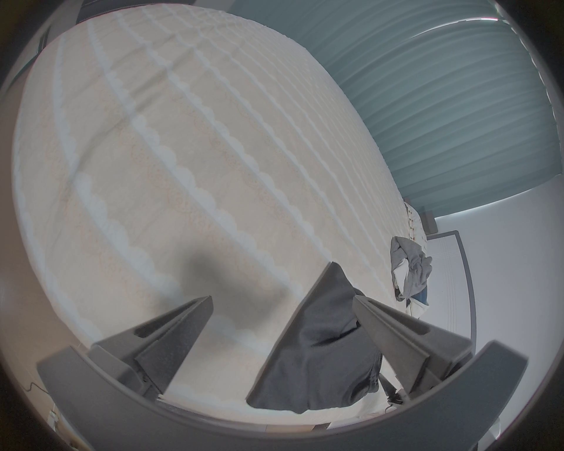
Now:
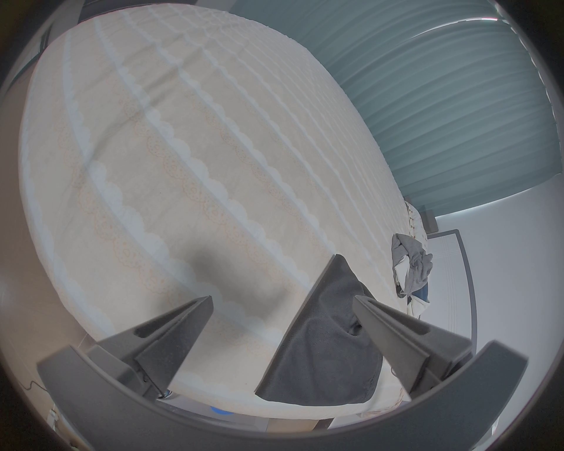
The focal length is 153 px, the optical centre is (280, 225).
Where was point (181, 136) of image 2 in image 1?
[167, 143]
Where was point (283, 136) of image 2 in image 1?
[277, 138]
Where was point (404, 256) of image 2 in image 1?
[404, 260]
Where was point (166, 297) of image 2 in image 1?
[154, 311]
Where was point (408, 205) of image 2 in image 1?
[407, 206]
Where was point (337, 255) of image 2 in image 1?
[333, 263]
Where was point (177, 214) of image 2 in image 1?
[163, 227]
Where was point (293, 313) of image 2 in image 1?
[285, 324]
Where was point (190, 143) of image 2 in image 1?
[176, 150]
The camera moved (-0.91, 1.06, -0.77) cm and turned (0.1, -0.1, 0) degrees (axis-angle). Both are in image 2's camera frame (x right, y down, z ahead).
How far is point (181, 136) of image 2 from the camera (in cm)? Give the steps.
Same point in image 1: (167, 143)
Lens distortion: too large to triangulate
Depth by eye ≈ 12.6 cm
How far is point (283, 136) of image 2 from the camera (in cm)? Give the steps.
Same point in image 1: (277, 138)
Lens distortion: too large to triangulate
Depth by eye ≈ 22.7 cm
